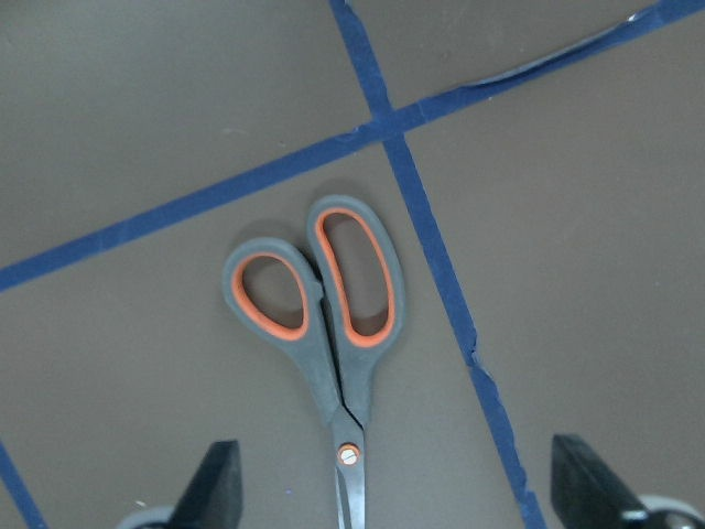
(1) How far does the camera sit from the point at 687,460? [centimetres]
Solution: 24.2
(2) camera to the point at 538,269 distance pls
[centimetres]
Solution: 22.9
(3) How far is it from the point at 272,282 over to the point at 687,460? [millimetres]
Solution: 214
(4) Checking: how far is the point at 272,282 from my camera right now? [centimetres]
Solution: 23.5
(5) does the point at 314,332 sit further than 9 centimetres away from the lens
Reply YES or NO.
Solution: YES.
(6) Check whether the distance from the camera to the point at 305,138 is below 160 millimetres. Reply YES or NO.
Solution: NO.
